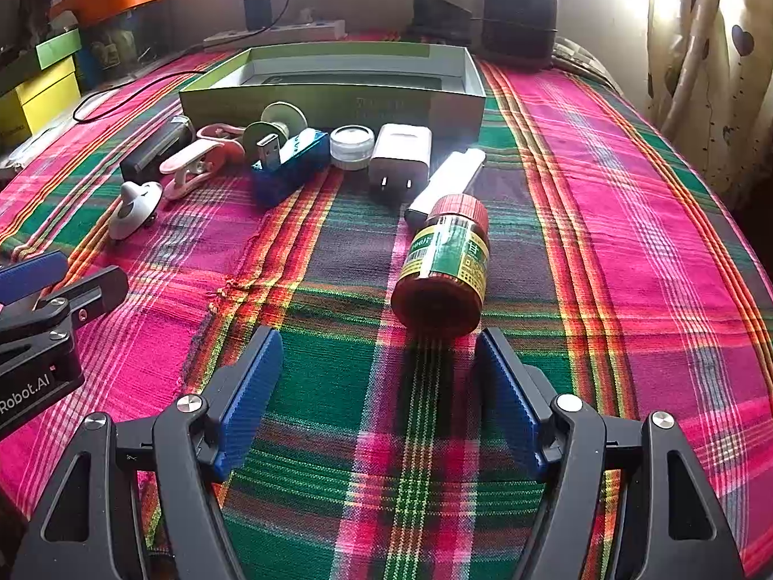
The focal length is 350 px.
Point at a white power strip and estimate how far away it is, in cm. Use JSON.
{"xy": [326, 29], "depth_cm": 48.8}
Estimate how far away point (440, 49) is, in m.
0.317
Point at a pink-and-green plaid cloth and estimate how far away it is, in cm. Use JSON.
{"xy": [373, 484], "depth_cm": 8.8}
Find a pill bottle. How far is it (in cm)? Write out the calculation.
Pixel: (439, 293)
Edge pixels: (406, 257), (486, 273)
Size in the image = sqrt((486 - 406)^2 + (273 - 257)^2) = 82 px
Actual size ≈ 2.8 cm
Depth = focal length * actual size / size in the image = 350 * 2.8 / 82 = 12.0 cm
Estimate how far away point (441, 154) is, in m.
0.223
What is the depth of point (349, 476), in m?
0.090
